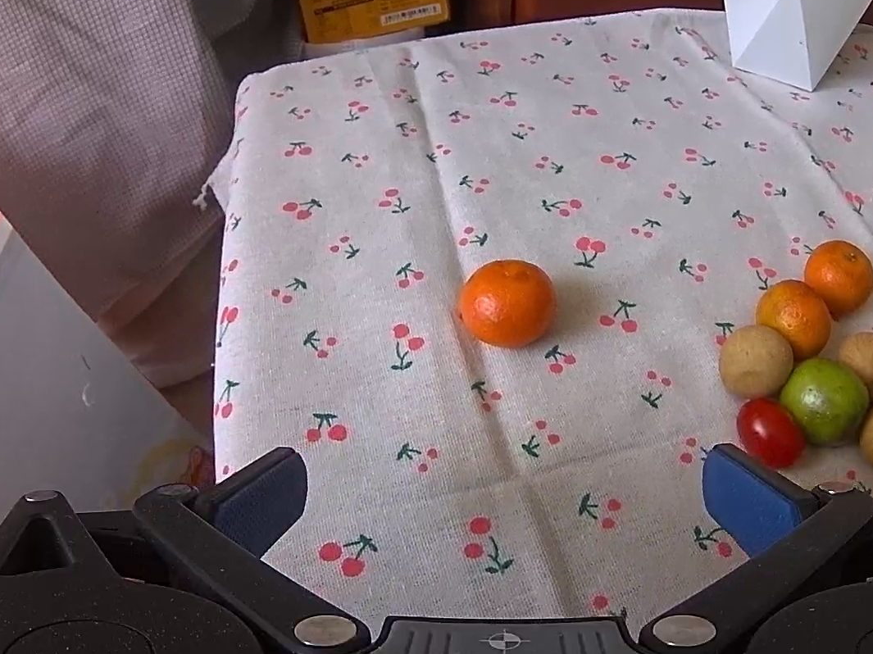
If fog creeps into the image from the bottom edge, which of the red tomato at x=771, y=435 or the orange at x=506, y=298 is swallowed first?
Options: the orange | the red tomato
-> the red tomato
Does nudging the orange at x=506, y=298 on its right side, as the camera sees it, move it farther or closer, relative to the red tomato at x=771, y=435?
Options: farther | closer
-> farther
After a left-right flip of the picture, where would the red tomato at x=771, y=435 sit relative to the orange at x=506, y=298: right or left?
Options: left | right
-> left
